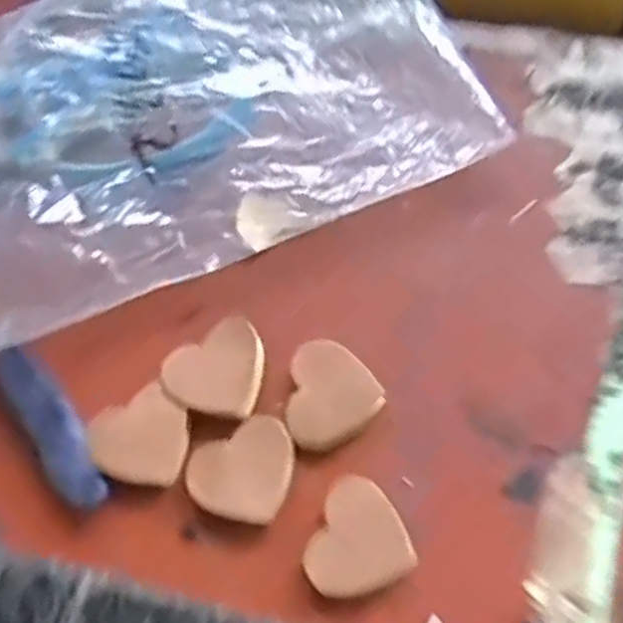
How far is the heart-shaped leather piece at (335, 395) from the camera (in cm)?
26.2
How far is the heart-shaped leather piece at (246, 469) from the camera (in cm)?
25.5
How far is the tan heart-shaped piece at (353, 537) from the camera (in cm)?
24.7
